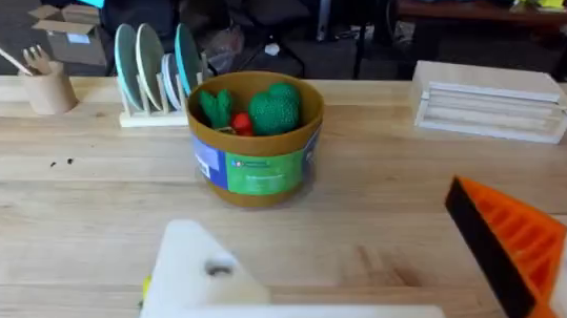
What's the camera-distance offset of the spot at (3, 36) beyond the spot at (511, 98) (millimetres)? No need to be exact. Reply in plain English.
2717 mm more distance.
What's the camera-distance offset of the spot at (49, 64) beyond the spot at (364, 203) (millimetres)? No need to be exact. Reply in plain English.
121 mm more distance.
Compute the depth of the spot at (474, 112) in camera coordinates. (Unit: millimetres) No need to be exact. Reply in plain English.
I'd say 543 mm.
